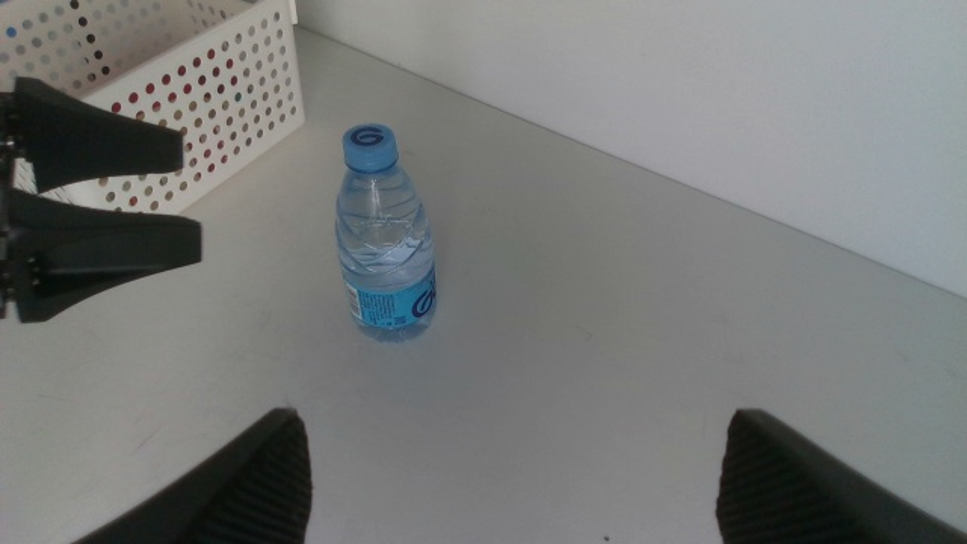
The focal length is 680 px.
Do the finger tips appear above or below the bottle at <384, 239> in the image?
Below
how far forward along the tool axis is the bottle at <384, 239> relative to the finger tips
32.3 centimeters
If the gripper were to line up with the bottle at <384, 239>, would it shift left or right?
Left
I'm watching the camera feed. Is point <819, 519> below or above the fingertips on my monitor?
Below
